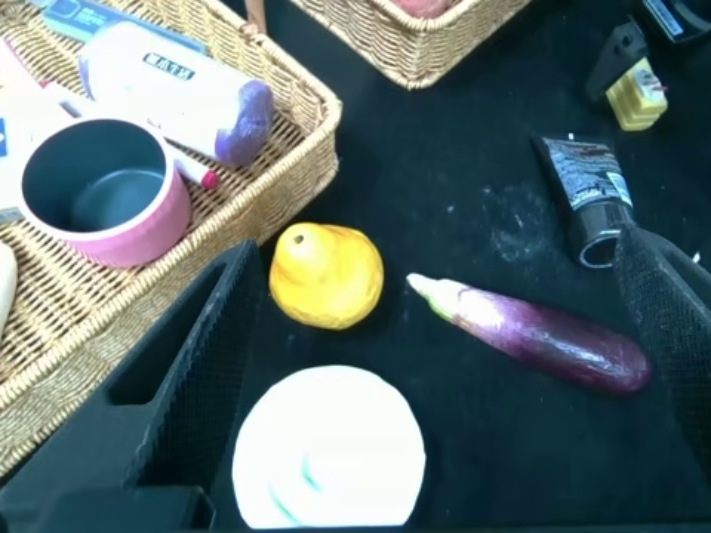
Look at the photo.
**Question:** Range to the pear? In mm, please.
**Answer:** 274 millimeters

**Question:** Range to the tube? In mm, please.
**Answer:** 357 millimeters

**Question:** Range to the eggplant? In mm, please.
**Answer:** 312 millimeters

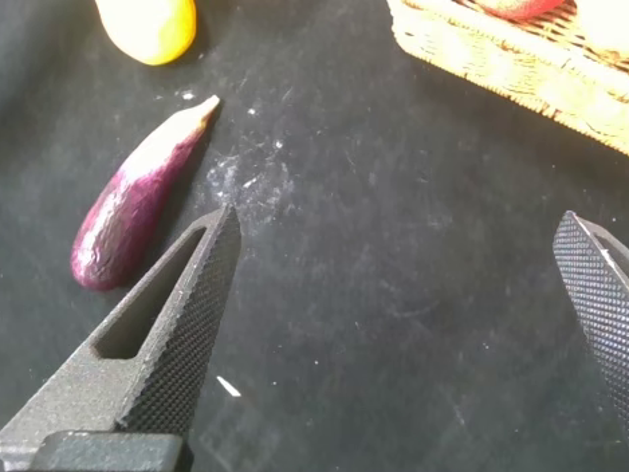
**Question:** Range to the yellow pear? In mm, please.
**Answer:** 326 millimeters

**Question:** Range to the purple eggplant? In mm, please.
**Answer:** 321 millimeters

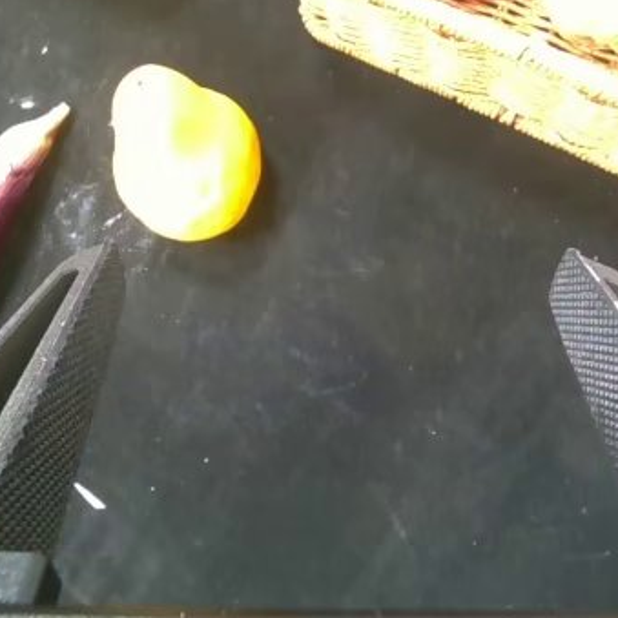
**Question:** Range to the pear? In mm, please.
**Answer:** 260 millimeters

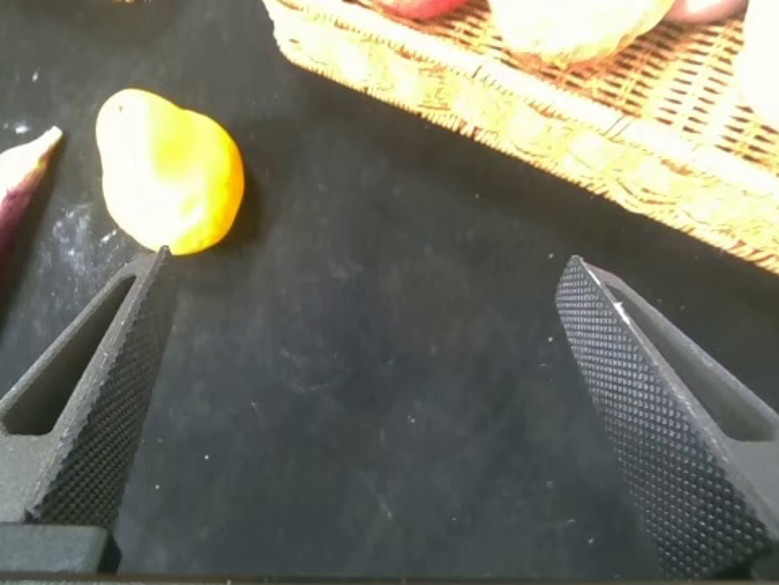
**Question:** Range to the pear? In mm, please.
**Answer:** 244 millimeters

